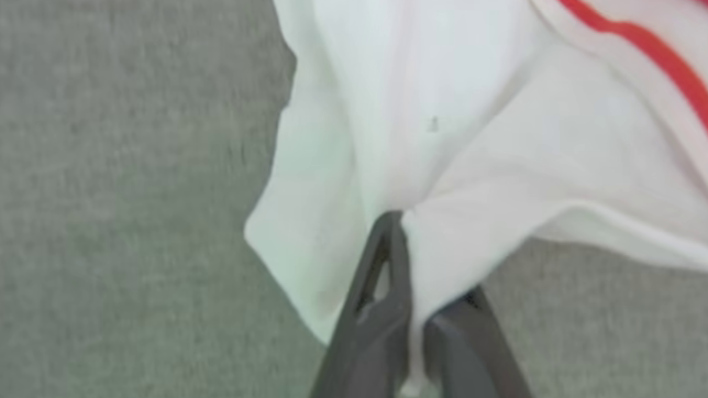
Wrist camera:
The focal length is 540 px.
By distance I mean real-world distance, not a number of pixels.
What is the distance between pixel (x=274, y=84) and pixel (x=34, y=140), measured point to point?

5.9 cm.

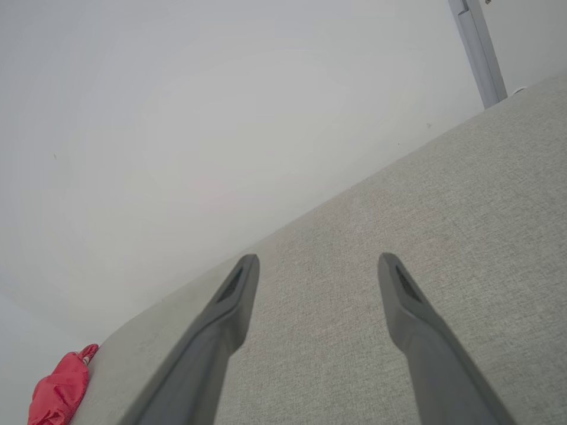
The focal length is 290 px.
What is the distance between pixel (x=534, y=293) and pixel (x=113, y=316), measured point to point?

99.9 cm.

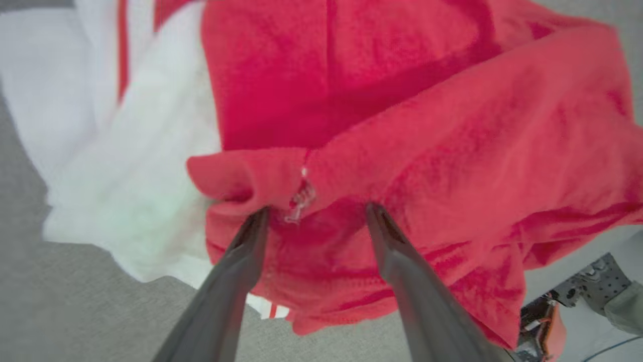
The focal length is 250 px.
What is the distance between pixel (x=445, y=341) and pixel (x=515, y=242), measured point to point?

14.7 cm.

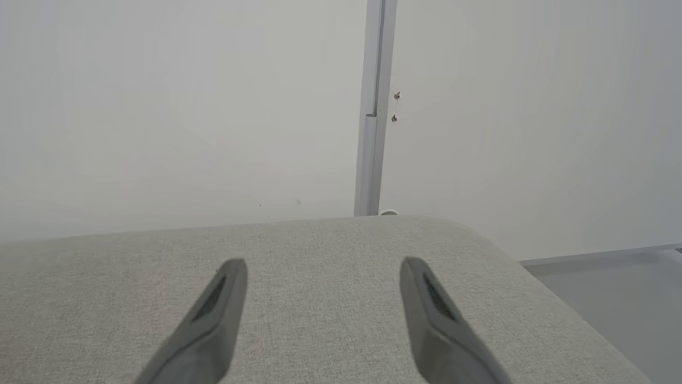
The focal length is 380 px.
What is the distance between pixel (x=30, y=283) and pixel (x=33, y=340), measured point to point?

8.5 cm.

